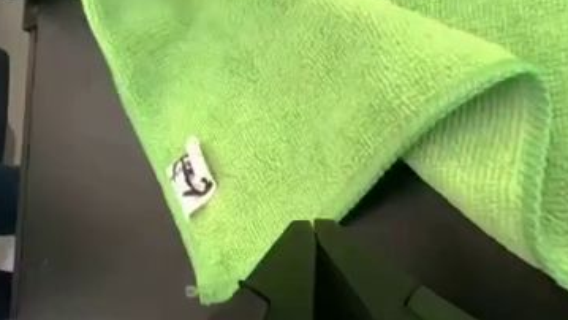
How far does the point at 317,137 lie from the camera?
16.0 centimetres

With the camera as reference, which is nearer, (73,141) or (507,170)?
(507,170)

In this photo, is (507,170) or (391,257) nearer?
(507,170)

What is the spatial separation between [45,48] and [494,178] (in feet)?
0.812

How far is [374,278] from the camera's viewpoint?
77 millimetres

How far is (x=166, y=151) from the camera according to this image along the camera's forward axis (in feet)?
0.648

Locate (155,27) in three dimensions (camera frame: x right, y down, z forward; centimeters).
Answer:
(-5.4, -5.5, 21.2)

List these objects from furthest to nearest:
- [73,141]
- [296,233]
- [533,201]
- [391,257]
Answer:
[73,141]
[391,257]
[533,201]
[296,233]

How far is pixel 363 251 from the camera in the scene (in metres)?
0.088

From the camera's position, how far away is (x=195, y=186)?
187 millimetres

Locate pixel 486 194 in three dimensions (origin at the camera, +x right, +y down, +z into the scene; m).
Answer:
(0.049, 0.008, 0.125)

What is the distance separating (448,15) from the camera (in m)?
0.161

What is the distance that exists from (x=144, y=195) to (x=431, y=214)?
119mm

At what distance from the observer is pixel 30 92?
27.5 centimetres

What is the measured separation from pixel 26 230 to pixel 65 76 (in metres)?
0.081

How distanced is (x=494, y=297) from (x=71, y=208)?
184 millimetres

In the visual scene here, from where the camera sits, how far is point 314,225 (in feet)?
0.335

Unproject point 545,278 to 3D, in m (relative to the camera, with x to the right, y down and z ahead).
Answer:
(0.067, 0.030, 0.135)

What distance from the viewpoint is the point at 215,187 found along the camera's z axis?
0.600 feet

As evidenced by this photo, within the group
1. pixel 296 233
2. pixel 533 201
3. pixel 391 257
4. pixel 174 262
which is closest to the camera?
pixel 296 233

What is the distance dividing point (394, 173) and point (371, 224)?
0.67 inches

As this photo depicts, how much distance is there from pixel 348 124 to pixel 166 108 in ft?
0.276
